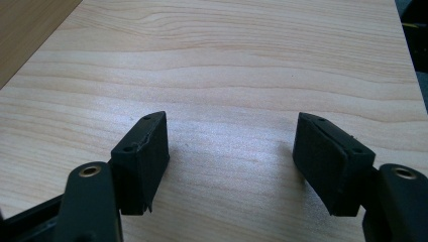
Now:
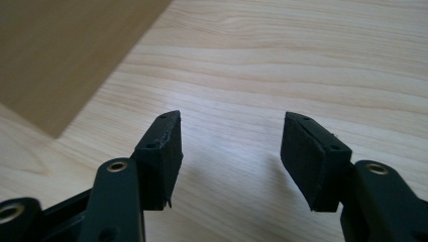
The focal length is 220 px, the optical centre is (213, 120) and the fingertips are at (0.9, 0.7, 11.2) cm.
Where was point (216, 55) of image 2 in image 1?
[134, 60]
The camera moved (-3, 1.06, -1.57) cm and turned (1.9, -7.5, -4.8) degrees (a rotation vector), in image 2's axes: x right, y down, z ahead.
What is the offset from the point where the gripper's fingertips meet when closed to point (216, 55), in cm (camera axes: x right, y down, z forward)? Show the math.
Same point in image 1: (134, 60)
Lens distortion: small
Without the rotation = (134, 60) rotated by (-1.9, 7.5, 4.8) degrees = (170, 65)
Disparity in x = 170 - 216 = -46 px
Pixels from centre = 170 - 213 = -43 px
Depth = (focal length * move right - pixels from centre * move ahead) / disparity = (220 * (-3) - (-43) * (-1.57)) / (-46) = (-660 - 67.51) / (-46) = -727.51 / (-46) = 15.8 cm
Right of the camera = (x - centre x) * depth / focal length = (216 - 213) * 15.8 / 220 = 0.2 cm
Down from the camera = (y - centre y) * depth / focal length = (55 - 120) * 15.8 / 220 = -4.7 cm
Offset = (right, down, depth) - fingertips = (0.2, -4.7, 15.8) - (0.9, 0.7, 11.2) = (-0.7, -5.4, 4.6) cm
Between the fingers? no
